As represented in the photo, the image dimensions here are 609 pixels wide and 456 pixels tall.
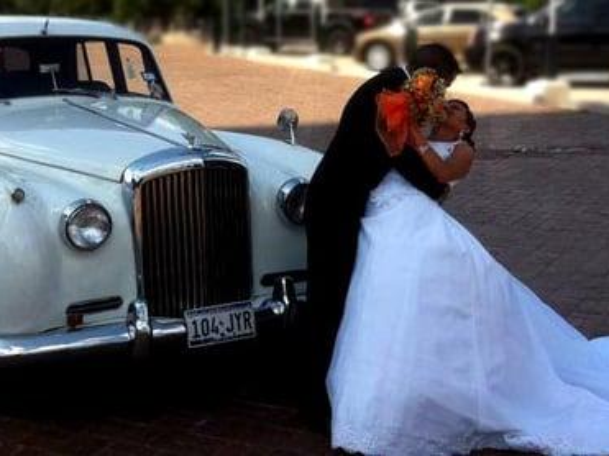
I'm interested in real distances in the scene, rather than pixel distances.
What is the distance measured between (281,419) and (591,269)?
3.03m

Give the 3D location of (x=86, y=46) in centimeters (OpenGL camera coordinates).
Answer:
(-122, 101, -602)

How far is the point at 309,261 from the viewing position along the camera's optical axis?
4449 millimetres

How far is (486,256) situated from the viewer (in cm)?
421

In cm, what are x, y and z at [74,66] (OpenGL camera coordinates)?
(-126, 89, -592)

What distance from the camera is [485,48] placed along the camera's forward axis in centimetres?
1975

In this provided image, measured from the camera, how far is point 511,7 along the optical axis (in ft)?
88.4

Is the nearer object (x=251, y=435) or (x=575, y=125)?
(x=251, y=435)

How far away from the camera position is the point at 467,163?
432 cm

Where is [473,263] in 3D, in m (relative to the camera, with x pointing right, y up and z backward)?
(0.65, -0.14, -4.14)

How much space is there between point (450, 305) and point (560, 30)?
602 inches

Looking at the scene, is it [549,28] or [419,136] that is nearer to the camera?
[419,136]

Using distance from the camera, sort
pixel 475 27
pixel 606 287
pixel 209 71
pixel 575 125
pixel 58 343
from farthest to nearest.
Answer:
pixel 475 27, pixel 209 71, pixel 575 125, pixel 606 287, pixel 58 343

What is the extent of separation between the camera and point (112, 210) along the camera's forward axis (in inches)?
169

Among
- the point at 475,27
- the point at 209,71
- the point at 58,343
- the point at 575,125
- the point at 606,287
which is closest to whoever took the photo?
the point at 58,343

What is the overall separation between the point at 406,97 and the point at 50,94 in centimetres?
231

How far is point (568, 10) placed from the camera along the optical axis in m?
18.8

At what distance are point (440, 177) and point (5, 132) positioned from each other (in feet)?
6.79

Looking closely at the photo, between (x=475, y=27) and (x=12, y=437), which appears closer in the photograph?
(x=12, y=437)

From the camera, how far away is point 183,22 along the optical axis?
34503 millimetres

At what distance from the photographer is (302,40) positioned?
27438 millimetres

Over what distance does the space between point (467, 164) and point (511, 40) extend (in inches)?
612

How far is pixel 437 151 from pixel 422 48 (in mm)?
423
